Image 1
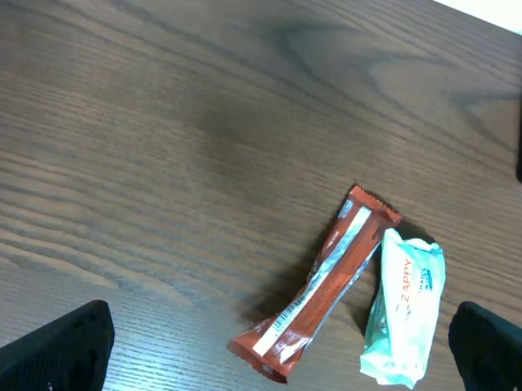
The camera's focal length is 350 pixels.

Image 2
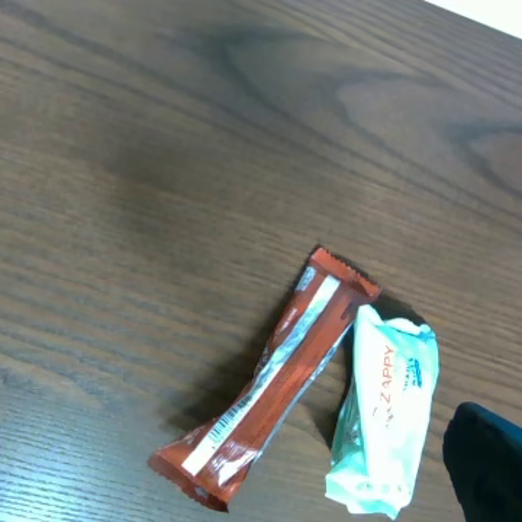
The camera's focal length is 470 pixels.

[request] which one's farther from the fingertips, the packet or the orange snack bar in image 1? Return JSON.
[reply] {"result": "packet"}
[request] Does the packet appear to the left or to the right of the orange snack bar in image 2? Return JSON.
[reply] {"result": "right"}
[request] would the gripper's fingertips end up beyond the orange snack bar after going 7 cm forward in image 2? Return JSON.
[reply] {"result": false}
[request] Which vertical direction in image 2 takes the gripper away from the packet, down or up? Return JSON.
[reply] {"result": "up"}
